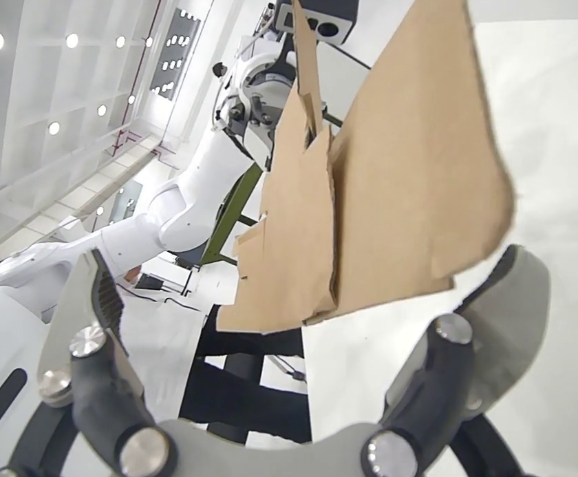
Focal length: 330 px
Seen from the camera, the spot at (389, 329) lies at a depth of 0.4 meters.
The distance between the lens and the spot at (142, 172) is 6.4 meters.
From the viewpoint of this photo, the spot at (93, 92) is 5.5 meters away.
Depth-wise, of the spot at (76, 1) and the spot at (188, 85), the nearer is the spot at (76, 1).
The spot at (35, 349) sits 0.4 meters from the camera.
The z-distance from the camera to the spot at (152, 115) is 6.5 meters.
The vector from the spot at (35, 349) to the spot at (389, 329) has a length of 0.5 meters.
